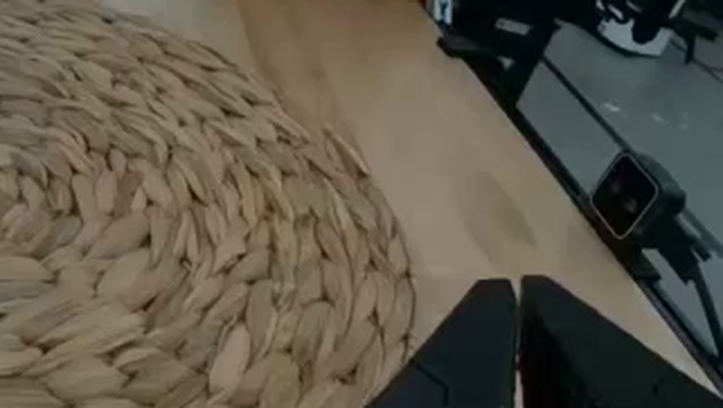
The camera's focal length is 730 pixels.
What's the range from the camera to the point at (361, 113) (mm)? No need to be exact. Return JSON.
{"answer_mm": 482}
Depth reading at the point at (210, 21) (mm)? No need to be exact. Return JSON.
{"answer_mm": 515}
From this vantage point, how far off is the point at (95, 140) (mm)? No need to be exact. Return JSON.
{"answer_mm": 351}
